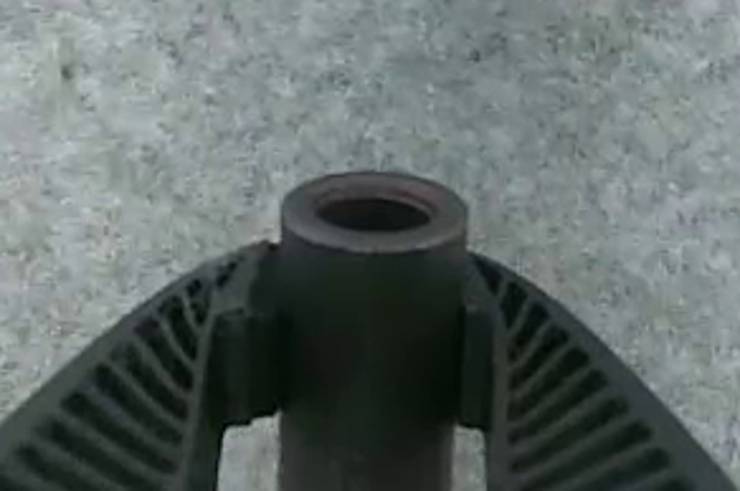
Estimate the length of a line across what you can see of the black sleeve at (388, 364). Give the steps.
Physical span: about 2.0 cm
Edges: (282, 364), (462, 364)
Span in pixels = 462 - 282 = 180 px
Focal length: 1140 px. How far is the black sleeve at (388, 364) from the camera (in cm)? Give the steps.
Distance from the camera = focal length * physical span / span in pixels = 1140 * 2.0 / 180 = 12.7 cm
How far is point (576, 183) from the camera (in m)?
0.288
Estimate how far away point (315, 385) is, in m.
0.129
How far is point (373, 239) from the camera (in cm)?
12.4
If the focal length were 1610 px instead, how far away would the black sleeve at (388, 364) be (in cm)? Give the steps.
Distance from the camera = focal length * physical span / span in pixels = 1610 * 2.0 / 180 = 17.9 cm
